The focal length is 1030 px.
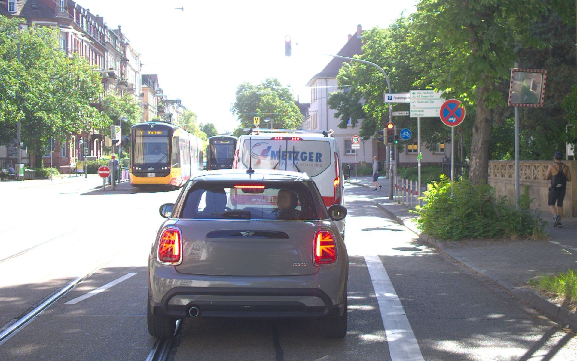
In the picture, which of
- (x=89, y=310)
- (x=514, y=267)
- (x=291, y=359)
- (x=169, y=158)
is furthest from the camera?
(x=169, y=158)

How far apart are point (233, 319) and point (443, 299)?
451cm

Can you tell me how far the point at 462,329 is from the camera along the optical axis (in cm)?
977

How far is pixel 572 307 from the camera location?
35.0ft

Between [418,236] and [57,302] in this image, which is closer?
[57,302]

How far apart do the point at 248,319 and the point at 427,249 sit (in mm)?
11164

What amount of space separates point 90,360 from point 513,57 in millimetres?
15094

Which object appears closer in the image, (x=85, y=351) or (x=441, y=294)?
(x=85, y=351)

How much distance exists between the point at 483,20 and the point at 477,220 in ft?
12.6

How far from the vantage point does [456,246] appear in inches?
763

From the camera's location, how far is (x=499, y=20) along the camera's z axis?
2052 centimetres

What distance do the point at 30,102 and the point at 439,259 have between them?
5794 centimetres

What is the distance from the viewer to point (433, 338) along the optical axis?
30.2ft

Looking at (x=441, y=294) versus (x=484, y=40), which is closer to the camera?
(x=441, y=294)

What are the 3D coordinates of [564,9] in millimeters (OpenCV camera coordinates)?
(5841, -3488, 21619)

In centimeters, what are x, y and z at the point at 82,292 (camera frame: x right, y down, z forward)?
(-239, 134, 1207)

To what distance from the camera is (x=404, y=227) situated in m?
25.7

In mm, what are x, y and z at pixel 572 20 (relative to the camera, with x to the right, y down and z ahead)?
(6746, -3659, 24301)

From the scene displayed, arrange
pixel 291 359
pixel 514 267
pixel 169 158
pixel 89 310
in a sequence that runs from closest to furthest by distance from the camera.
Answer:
pixel 291 359, pixel 89 310, pixel 514 267, pixel 169 158

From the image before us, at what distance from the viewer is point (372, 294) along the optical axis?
1212 cm

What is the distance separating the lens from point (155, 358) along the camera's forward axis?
26.6ft

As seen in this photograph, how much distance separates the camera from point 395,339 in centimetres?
900

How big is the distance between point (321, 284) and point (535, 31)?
52.7 ft
